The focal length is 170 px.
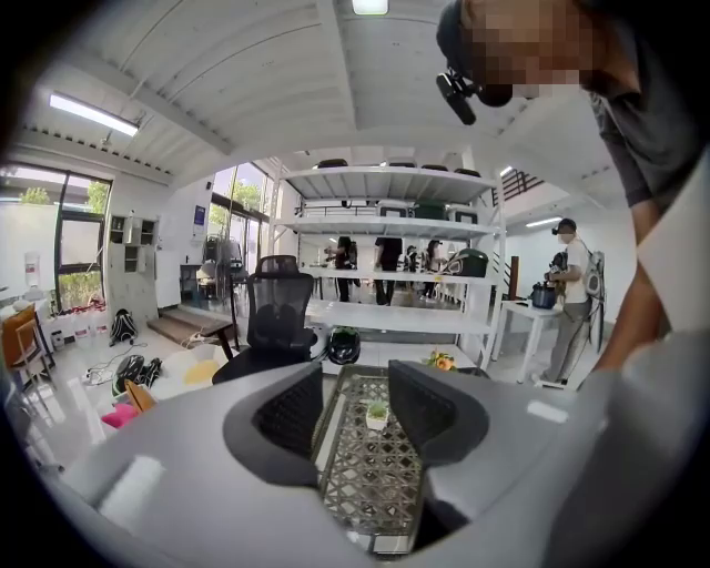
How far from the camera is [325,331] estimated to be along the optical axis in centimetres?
164.8

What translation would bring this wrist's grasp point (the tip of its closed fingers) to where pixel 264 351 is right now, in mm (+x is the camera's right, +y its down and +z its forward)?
(-691, 451, 969)

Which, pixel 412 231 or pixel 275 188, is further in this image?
pixel 412 231

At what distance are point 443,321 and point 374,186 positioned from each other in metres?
1.430

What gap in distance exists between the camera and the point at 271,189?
19.640 ft

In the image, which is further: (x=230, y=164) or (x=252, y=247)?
(x=252, y=247)

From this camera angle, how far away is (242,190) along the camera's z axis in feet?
14.650

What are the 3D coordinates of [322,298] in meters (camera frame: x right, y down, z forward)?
(-0.612, 0.285, 2.819)

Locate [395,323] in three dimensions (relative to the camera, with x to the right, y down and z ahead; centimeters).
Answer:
(30.9, 33.7, 133.1)

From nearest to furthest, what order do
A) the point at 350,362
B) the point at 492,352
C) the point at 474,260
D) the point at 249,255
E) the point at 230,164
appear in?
the point at 474,260 → the point at 350,362 → the point at 492,352 → the point at 230,164 → the point at 249,255

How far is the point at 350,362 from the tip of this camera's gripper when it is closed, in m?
1.460

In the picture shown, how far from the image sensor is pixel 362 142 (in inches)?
65.73

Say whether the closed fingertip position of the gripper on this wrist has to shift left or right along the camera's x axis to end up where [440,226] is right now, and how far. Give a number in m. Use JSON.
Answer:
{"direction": "right", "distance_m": 0.629}

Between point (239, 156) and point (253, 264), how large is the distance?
14.581ft

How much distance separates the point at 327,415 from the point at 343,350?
3.505 ft

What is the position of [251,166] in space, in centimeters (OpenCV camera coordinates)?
(-377.8, -410.4, 461.7)

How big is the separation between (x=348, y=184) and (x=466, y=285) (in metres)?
1.681

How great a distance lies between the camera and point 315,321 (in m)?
1.344

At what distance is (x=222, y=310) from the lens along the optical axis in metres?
2.521

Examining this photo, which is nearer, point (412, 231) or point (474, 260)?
point (474, 260)

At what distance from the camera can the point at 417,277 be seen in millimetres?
1214

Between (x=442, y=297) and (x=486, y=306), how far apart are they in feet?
8.610

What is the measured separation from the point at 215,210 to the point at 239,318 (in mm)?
3687

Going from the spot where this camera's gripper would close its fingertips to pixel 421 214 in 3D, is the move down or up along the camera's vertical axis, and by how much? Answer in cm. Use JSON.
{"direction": "up", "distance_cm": 63.8}

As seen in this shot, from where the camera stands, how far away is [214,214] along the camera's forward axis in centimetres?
354.2

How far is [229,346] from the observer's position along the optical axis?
0.913 metres

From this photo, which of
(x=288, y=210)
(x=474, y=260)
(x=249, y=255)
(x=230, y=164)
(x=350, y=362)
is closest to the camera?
(x=474, y=260)
